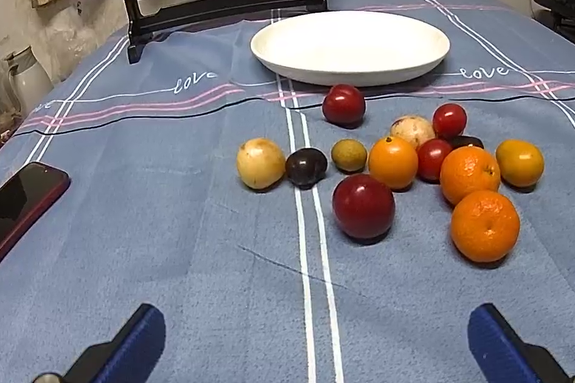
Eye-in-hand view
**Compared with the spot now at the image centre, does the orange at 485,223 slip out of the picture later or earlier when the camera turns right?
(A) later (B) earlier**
A

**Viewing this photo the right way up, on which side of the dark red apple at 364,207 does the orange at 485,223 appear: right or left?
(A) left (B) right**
B

